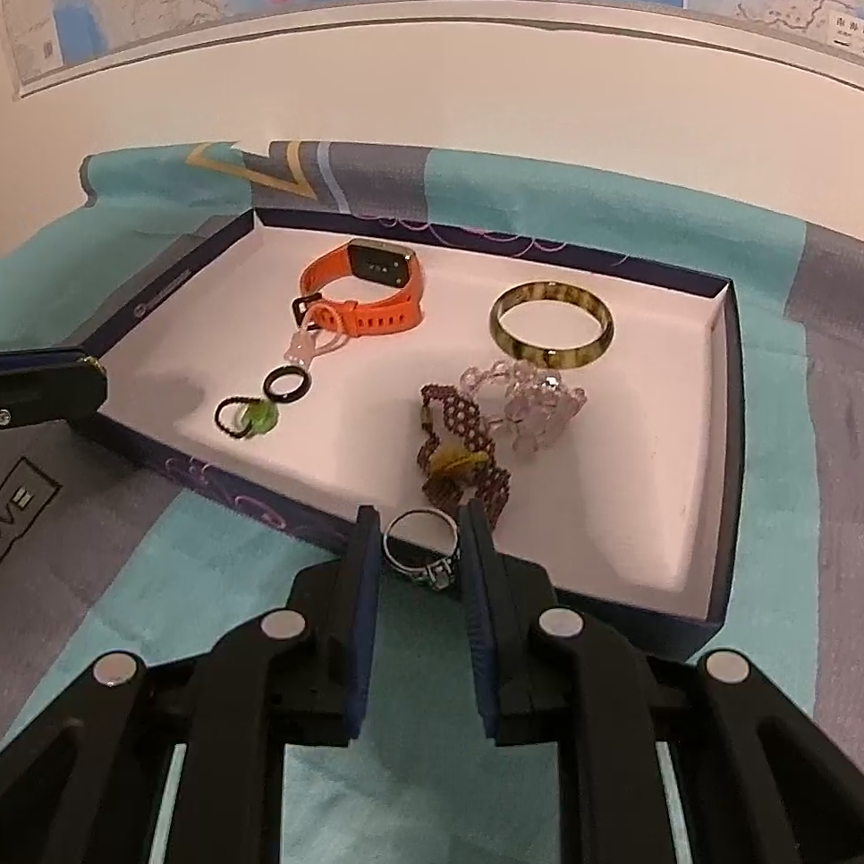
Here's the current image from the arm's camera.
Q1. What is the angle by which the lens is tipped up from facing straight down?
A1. 41°

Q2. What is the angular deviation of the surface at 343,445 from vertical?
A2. 89°

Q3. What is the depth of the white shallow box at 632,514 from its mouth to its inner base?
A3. 2.8 cm

